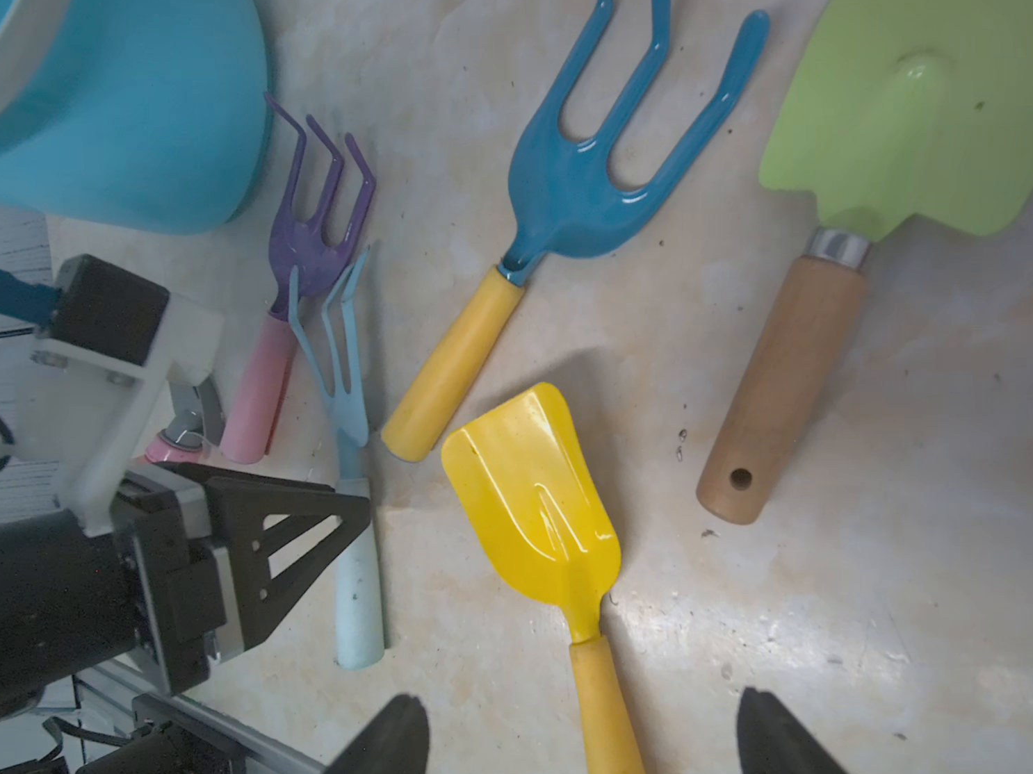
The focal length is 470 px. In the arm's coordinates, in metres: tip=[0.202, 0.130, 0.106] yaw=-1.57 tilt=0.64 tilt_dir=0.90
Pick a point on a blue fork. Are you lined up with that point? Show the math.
Blue fork: at (576, 215)
Where the gripper would land, going straight down: (713, 557)
Gap right in the image ≈ -0.055 m
Gap up in the image ≈ 0.124 m
Image right, in the arm's axes = (cos(yaw), sin(yaw)) = (cos(-1.57), sin(-1.57)) = (0.001, -1.000)
Image up, in the arm's axes = (-sin(yaw), cos(yaw)) = (1.000, 0.001)
Move = gap right × image right + gap up × image up = -0.055 × (0.001, -1.000) + 0.124 × (1.000, 0.001) = (0.124, 0.055) m
Target = tip + move = (0.202, 0.130) + (0.124, 0.055) = (0.326, 0.185) m
Length of the move = √(0.124² + 0.055²) = 0.136 m
Lined up (within 0.02 m)? 0.136 ≥ 0.02, so no
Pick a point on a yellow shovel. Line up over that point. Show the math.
Yellow shovel: at (516, 467)
Where the gripper would land, going straight down: (713, 557)
Gap right in the image ≈ -0.081 m
Gap up in the image ≈ 0.028 m
Image right, in the arm's axes = (cos(yaw), sin(yaw)) = (cos(-1.57), sin(-1.57)) = (0.001, -1.000)
Image up, in the arm's axes = (-sin(yaw), cos(yaw)) = (1.000, 0.001)
Move = gap right × image right + gap up × image up = -0.081 × (0.001, -1.000) + 0.028 × (1.000, 0.001) = (0.028, 0.081) m
Target = tip + move = (0.202, 0.130) + (0.028, 0.081) = (0.230, 0.211) m
Length of the move = √(0.028² + 0.081²) = 0.086 m
Lined up to begin with (within 0.02 m)? 0.086 ≥ 0.02, so no
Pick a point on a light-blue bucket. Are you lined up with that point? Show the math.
Light-blue bucket: at (99, 114)
Where the gripper would land, going straight down: (713, 557)
Gap right in the image ≈ -0.259 m
Gap up in the image ≈ 0.176 m
Image right, in the arm's axes = (cos(yaw), sin(yaw)) = (cos(-1.57), sin(-1.57)) = (0.001, -1.000)
Image up, in the arm's axes = (-sin(yaw), cos(yaw)) = (1.000, 0.001)
Move = gap right × image right + gap up × image up = -0.259 × (0.001, -1.000) + 0.176 × (1.000, 0.001) = (0.176, 0.259) m
Target = tip + move = (0.202, 0.130) + (0.176, 0.259) = (0.378, 0.389) m
Length of the move = √(0.176² + 0.259²) = 0.313 m
Lined up (within 0.02 m)? 0.313 ≥ 0.02, so no
